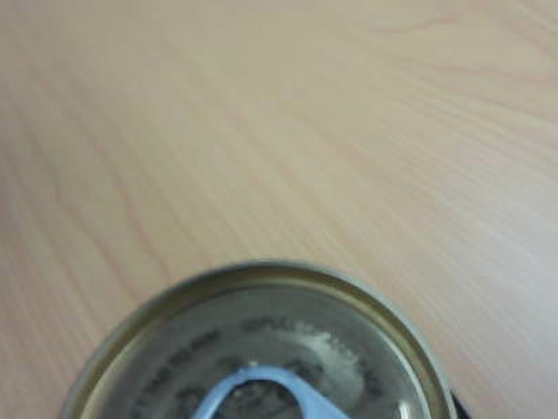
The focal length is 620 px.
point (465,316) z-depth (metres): 0.217
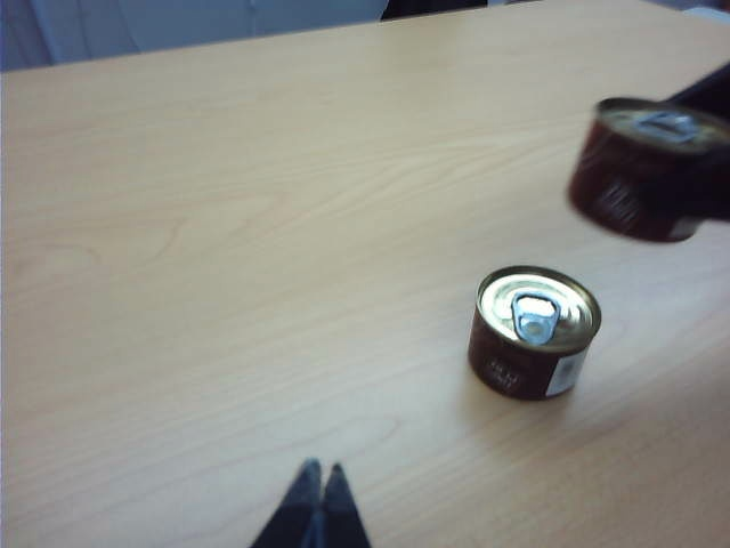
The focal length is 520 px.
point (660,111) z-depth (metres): 0.211
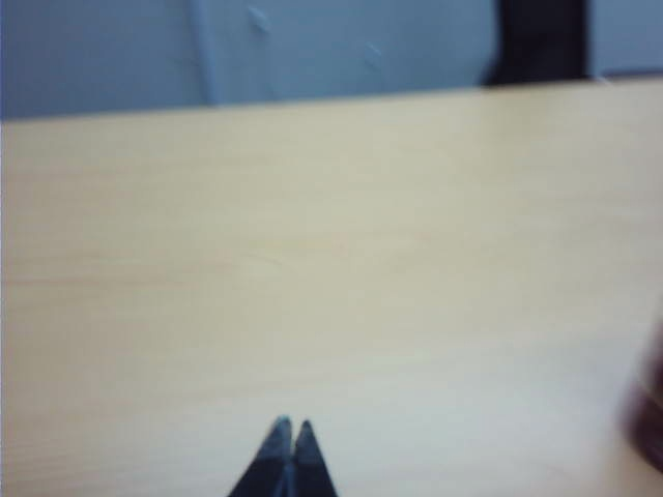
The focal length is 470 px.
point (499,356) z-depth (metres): 0.290
